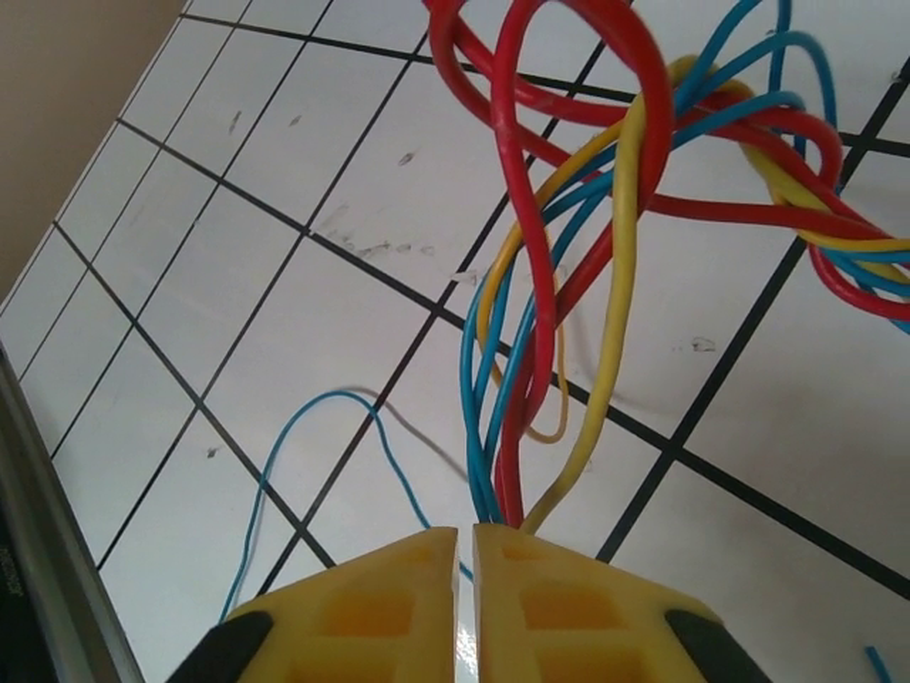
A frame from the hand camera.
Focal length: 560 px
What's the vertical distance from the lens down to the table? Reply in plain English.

It's 6.4 inches up.

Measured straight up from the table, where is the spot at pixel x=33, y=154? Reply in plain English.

Its height is 0.7 inches.

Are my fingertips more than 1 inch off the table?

yes

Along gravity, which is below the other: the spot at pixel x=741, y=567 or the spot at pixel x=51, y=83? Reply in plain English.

It's the spot at pixel x=741, y=567.

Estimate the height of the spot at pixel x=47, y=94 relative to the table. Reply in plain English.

Its height is 1.2 inches.

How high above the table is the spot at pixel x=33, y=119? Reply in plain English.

It's 1.2 inches up.

